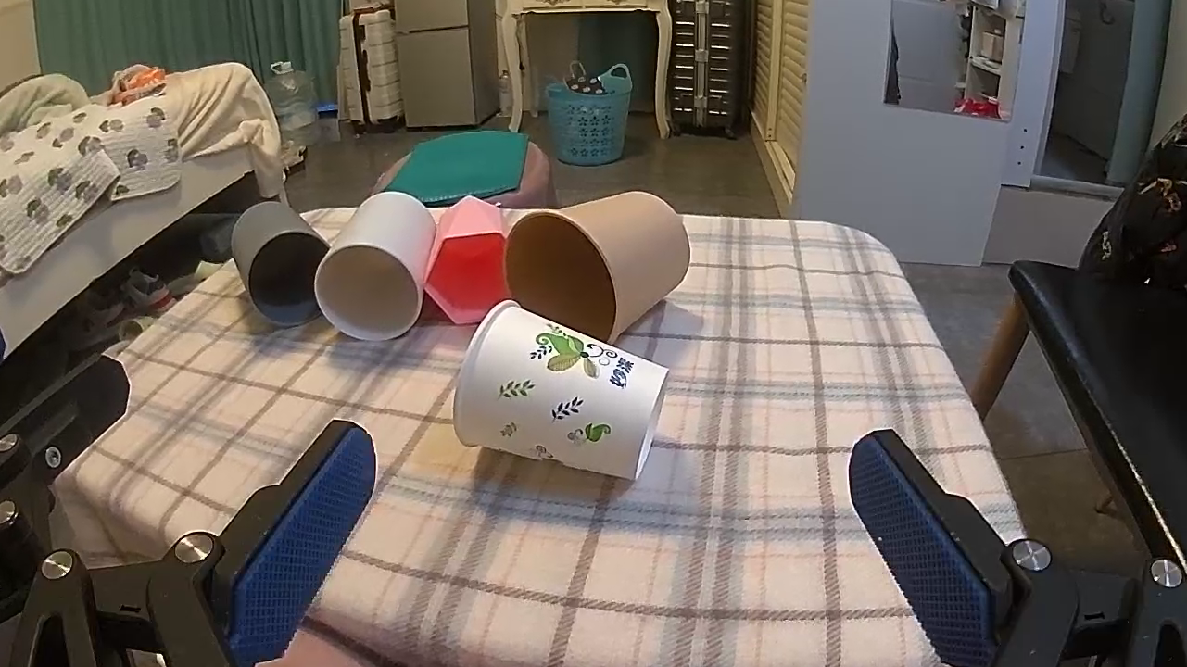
Nudge the grey cup seen at (278, 295) a little rightward in the picture: are the paper cup seen at (540, 391) and the grey cup seen at (278, 295) then further apart or closer together? closer together
If someone said the brown cup seen at (607, 240) is to the right of the grey cup seen at (278, 295) in this photo, would they be right? yes
Flicking between left and right images of a stereo camera here, which would appear to jump less: the paper cup seen at (540, 391) or the grey cup seen at (278, 295)? the grey cup
